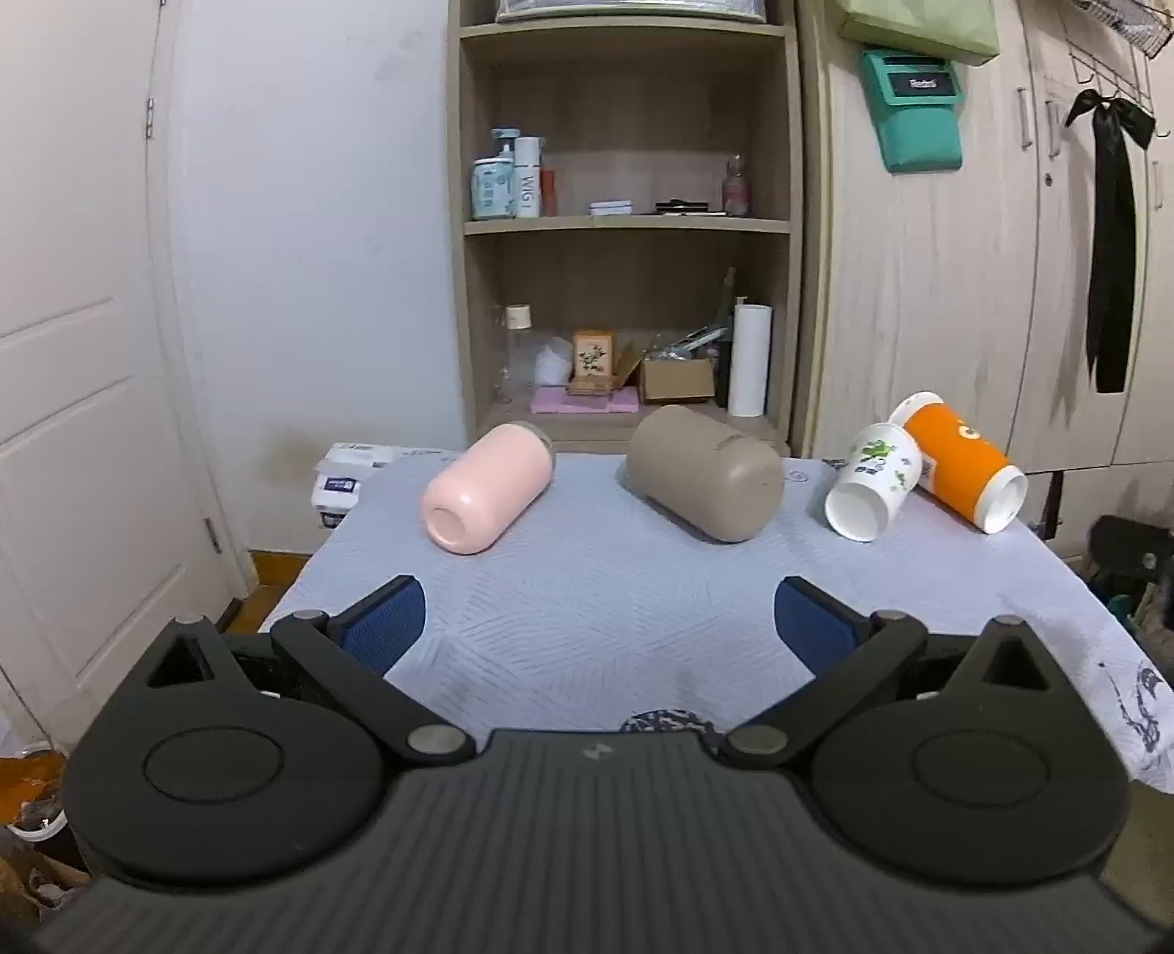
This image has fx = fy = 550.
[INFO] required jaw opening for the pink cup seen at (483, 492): 59 mm
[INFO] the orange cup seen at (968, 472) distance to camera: 378 mm
